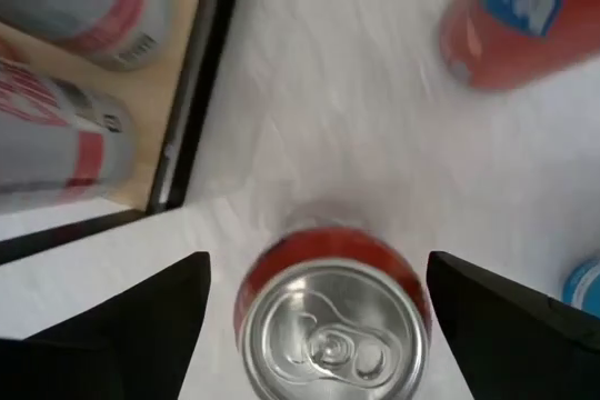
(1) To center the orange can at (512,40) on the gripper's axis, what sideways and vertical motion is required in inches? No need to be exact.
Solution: 3 in to the right; 3 in up.
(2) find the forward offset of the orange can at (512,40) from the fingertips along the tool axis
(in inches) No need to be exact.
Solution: 2 in.
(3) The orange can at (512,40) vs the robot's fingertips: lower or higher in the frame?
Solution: Higher.
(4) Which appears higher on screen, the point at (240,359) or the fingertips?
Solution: The fingertips.
